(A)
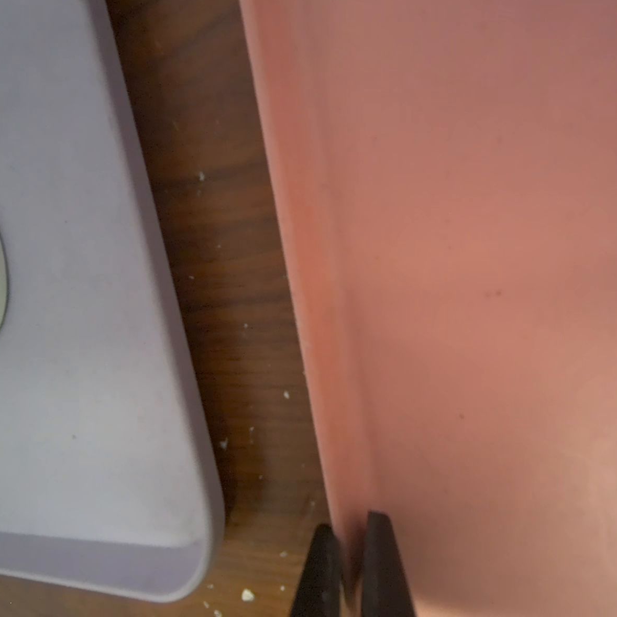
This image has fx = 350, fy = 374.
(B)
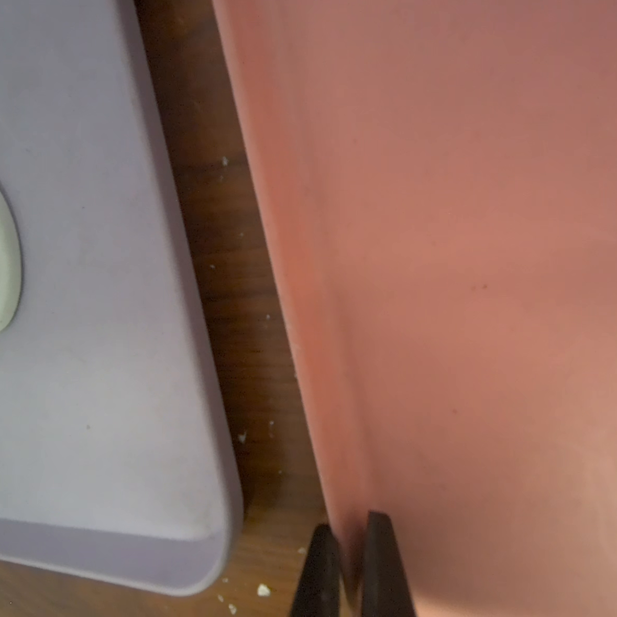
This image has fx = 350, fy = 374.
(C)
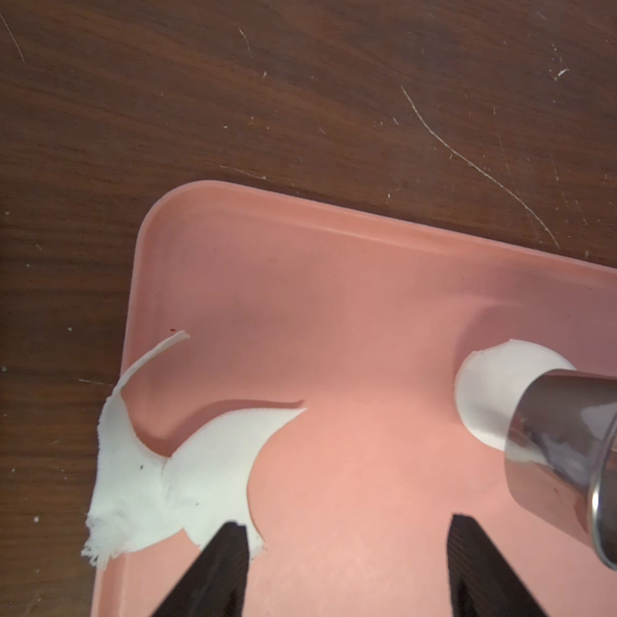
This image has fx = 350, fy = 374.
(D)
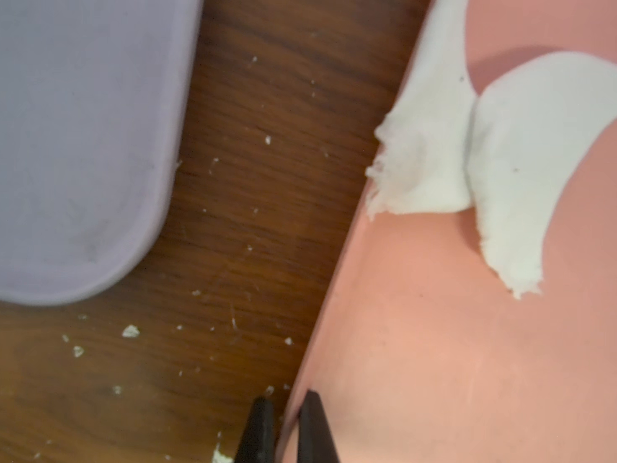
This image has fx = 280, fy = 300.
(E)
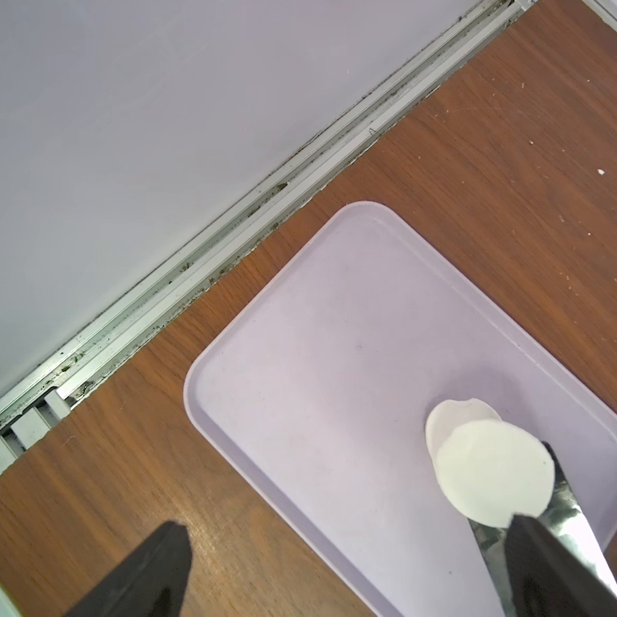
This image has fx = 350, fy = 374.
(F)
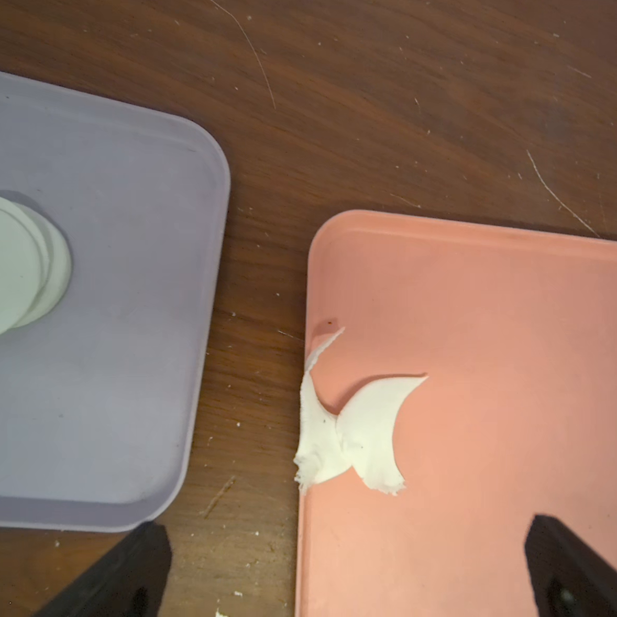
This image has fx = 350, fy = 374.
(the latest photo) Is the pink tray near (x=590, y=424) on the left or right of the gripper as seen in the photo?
From what I can see, right.
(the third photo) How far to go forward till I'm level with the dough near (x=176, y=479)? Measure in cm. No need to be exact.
5 centimetres in the pointing direction.
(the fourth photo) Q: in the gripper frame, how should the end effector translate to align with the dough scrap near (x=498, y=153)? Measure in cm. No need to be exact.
Shift 7 centimetres right and 7 centimetres up.
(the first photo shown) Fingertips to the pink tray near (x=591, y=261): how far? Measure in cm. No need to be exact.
8 centimetres in a straight line.
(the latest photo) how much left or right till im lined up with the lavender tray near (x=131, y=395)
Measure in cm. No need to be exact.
12 centimetres left, approximately.
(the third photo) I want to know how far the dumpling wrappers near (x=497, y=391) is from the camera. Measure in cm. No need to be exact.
Around 19 centimetres.
